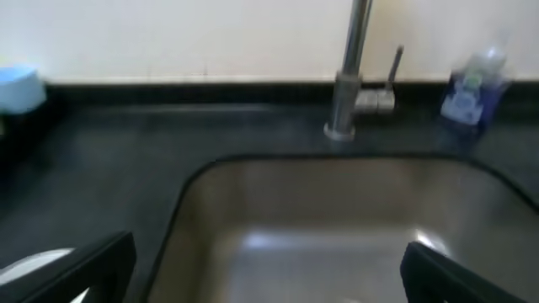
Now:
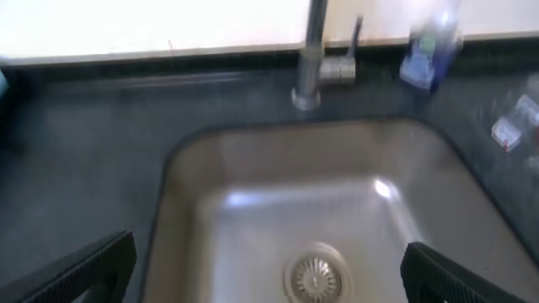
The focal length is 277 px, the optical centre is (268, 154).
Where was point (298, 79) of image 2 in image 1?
[332, 110]
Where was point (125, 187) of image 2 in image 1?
[138, 206]
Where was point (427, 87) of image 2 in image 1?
[474, 127]
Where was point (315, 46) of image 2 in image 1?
[351, 76]
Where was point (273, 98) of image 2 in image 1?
[304, 129]
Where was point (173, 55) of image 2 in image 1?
[206, 81]
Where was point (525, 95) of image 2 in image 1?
out of view
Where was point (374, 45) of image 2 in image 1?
[412, 82]
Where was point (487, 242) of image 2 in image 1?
out of view
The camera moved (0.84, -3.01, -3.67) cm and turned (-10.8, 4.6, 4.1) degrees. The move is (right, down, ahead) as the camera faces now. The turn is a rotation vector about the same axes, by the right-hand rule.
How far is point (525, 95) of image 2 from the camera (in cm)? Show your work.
Same point in image 1: out of view, so can't triangulate
Estimated depth: about 38.6 cm
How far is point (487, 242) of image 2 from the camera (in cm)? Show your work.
Same point in image 1: out of view, so can't triangulate
Estimated depth: about 31.7 cm
